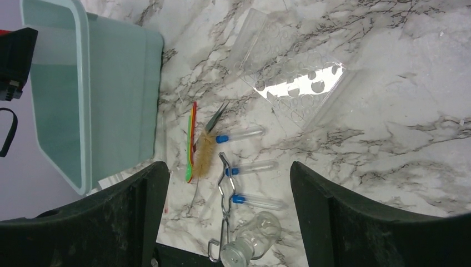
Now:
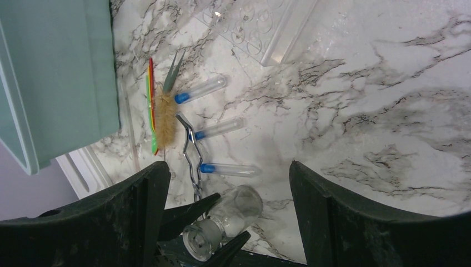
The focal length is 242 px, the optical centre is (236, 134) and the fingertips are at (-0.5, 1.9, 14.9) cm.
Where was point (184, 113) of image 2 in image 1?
[221, 151]
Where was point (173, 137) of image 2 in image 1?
[207, 169]
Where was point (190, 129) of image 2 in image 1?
[228, 166]
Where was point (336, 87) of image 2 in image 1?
[356, 149]
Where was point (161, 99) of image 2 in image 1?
[205, 139]
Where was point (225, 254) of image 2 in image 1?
out of view
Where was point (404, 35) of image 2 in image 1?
[408, 121]
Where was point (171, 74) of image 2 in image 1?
[214, 119]
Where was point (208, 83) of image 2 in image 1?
[248, 130]
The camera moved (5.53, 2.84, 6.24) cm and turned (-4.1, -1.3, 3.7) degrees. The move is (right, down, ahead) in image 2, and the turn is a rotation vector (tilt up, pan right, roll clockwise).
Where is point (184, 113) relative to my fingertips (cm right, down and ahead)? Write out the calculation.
Same point in image 1: (221, 151)
Lens distortion: small
With the camera's turn undone = (221, 151) rotated by (4.1, 1.3, -3.7) degrees = (227, 134)
Disparity in x = 227 - 184 = 43 px
Pixels from centre = 227 - 236 = -9 px
Depth = (focal length * move right - pixels from centre * move ahead) / disparity = (242 * 5.53 - (-9) * 6.24) / 43 = (1338.26 - (-56.16)) / 43 = 1394.42 / 43 = 32.4 cm
Right of the camera = (x - centre x) * depth / focal length = (184 - 236) * 32.4 / 242 = -7.0 cm
Down from the camera = (y - centre y) * depth / focal length = (113 - 134) * 32.4 / 242 = -2.8 cm
Offset = (right, down, depth) - fingertips = (-7.0, -2.8, 32.4) - (-0.5, 1.9, 14.9) = (-6.5, -4.7, 17.5) cm
Between the fingers? no
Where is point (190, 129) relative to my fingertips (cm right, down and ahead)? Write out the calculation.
Same point in image 1: (228, 166)
Lens distortion: small
With the camera's turn undone = (228, 166) rotated by (4.1, 1.3, -3.7) degrees = (235, 149)
Disparity in x = 235 - 190 = 45 px
Pixels from centre = 235 - 236 = -1 px
Depth = (focal length * move right - pixels from centre * move ahead) / disparity = (242 * 5.53 - (-1) * 6.24) / 45 = (1338.26 - (-6.24)) / 45 = 1344.5 / 45 = 29.9 cm
Right of the camera = (x - centre x) * depth / focal length = (190 - 236) * 29.9 / 242 = -5.7 cm
Down from the camera = (y - centre y) * depth / focal length = (129 - 134) * 29.9 / 242 = -0.6 cm
Offset = (right, down, depth) - fingertips = (-5.7, -0.6, 29.9) - (-0.5, 1.9, 14.9) = (-5.2, -2.5, 15.0) cm
Between the fingers? no
